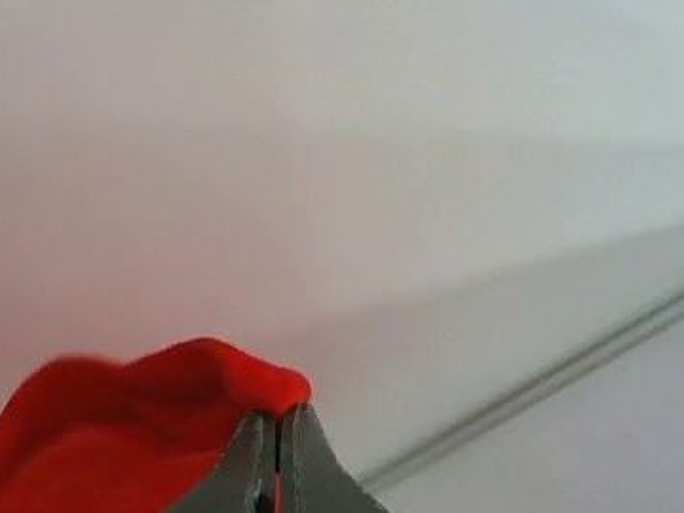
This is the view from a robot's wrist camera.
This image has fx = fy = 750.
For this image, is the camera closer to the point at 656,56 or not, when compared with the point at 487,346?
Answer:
Yes.
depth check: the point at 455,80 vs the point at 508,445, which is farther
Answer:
The point at 508,445.
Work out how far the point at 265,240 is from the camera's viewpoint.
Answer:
Approximately 61.4 cm.
